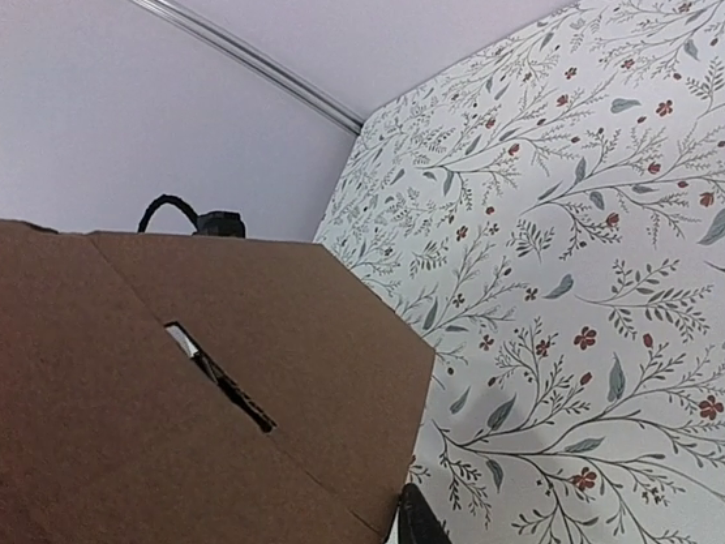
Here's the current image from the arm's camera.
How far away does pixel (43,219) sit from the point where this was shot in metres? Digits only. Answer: 0.597
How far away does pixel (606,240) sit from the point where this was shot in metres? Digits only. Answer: 0.296
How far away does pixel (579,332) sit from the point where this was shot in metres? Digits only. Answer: 0.285
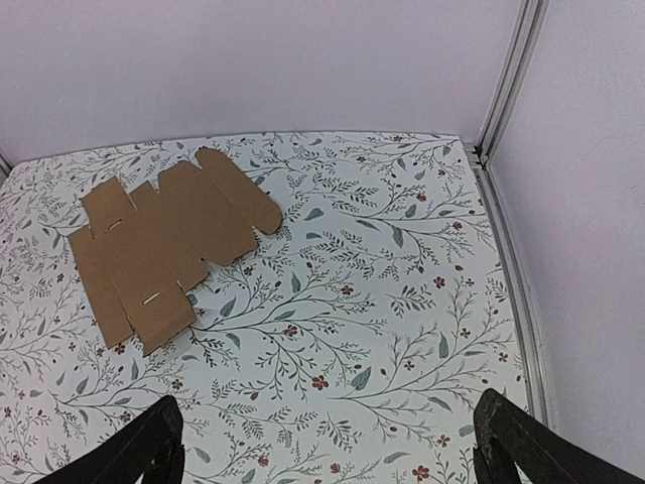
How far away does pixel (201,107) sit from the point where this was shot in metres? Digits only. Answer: 0.581
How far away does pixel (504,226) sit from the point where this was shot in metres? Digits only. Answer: 0.514
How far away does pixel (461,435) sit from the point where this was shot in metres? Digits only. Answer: 0.338
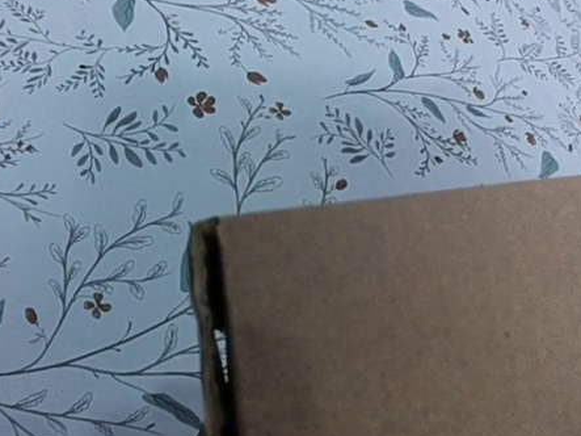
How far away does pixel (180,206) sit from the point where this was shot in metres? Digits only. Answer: 0.221
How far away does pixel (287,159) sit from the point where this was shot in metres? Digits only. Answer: 0.248
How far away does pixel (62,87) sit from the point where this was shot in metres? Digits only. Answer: 0.224
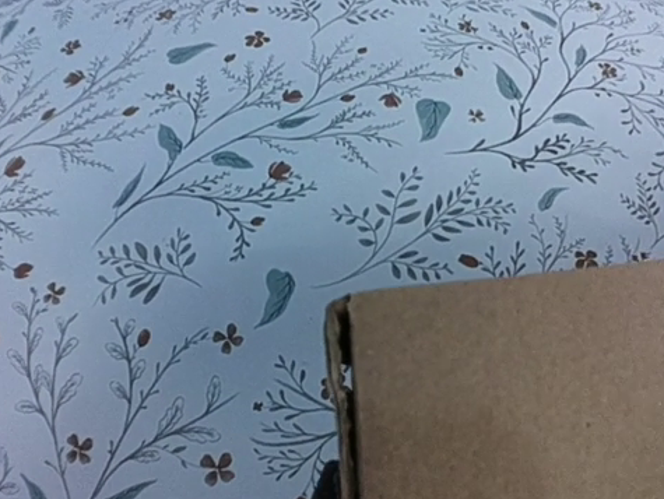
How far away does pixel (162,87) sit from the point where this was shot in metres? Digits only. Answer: 0.266
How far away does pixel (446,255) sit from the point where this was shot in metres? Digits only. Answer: 0.214
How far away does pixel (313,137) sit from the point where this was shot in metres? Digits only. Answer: 0.246
